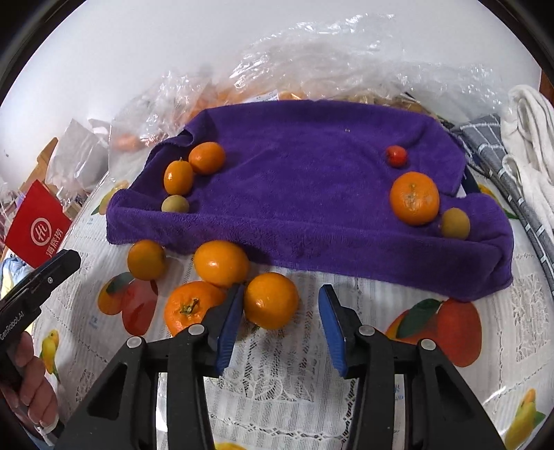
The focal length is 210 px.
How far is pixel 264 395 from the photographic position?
0.098 m

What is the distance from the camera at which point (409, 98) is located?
8.65 inches

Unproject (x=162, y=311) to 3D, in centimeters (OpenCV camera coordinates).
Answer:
(-9.0, 5.7, 13.6)

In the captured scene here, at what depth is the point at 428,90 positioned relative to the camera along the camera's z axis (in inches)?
6.78

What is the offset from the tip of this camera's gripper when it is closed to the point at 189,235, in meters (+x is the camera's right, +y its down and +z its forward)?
(-0.067, -0.036, 0.014)

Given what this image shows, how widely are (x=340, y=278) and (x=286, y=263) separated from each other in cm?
3.7

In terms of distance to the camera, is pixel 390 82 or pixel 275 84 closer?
pixel 390 82

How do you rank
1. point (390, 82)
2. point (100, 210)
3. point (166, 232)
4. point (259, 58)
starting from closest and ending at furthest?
point (166, 232) → point (390, 82) → point (100, 210) → point (259, 58)

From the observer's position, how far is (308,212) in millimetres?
166

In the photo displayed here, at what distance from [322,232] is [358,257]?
0.027 metres

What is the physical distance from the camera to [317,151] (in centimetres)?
21.2

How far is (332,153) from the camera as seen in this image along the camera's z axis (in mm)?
206

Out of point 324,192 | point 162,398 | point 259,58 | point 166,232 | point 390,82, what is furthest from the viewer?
point 259,58

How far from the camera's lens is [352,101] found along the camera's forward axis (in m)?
0.224

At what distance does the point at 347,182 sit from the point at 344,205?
0.094 feet

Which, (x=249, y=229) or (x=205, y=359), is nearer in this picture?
(x=205, y=359)

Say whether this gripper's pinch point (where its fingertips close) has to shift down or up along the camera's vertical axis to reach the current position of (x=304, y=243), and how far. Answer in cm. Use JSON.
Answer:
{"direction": "up", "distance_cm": 3.1}

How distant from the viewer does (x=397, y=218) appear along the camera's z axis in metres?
0.150

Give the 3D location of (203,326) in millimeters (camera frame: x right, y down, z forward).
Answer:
(-31, 36, 75)

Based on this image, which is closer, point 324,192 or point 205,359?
point 205,359

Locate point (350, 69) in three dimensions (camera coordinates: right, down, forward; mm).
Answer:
(97, -231, 219)

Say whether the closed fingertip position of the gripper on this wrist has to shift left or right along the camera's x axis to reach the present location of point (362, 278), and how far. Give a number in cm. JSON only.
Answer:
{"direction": "right", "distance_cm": 5.2}

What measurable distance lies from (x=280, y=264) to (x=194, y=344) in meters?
0.085

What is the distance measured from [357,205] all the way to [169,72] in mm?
368

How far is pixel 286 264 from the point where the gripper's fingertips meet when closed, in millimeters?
20

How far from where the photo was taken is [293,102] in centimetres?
23.5

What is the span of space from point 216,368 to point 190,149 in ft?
0.804
